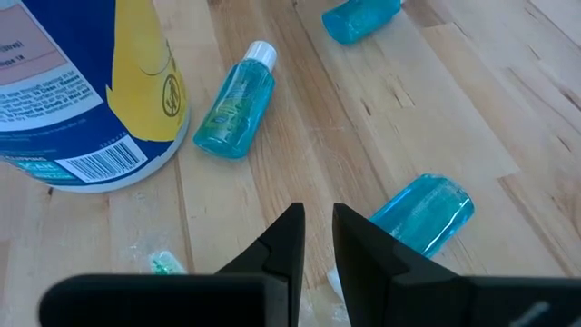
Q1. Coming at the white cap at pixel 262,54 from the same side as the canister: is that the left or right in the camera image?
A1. left

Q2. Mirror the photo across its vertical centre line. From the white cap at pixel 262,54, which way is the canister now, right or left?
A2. right

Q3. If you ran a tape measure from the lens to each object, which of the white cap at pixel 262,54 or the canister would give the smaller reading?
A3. the canister

